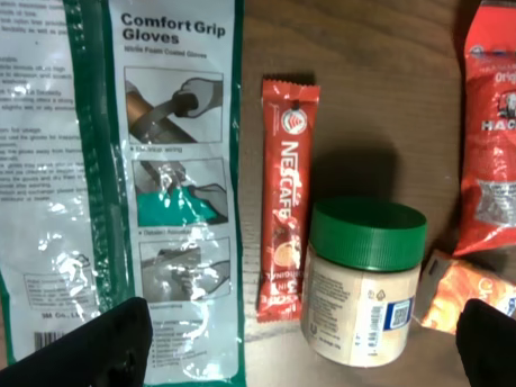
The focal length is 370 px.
The green-lidded jar @ (368, 237) is approximately 0.060 m in width.
The green-lidded jar @ (368, 237) is at a depth of 0.183 m.
Lengthwise, the green-lidded jar @ (368, 237) comes in at around 0.096 m.
